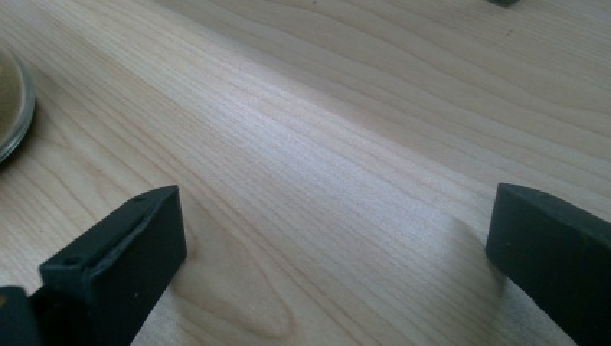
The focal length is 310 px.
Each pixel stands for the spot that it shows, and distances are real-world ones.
[request] Please determine how far apart pixel (254, 260) and pixel (392, 323) are. A rough figure will do.
[reply] 0.06 m
[request] Can you tell how far pixel (254, 260) is from the camera?
A: 0.13 m
B: 0.28 m
C: 0.09 m
D: 0.19 m
[reply] A
[request] Which one is closer up, pixel (389, 254) or pixel (464, 67)?
A: pixel (464, 67)
B: pixel (389, 254)
[reply] B
[request] I'd like the distance from the camera to pixel (532, 178).
A: 0.15 m
B: 0.31 m
[reply] A
[request] Is pixel (38, 147) set back farther from the camera than pixel (392, 323)?
A: No
B: Yes
[reply] B
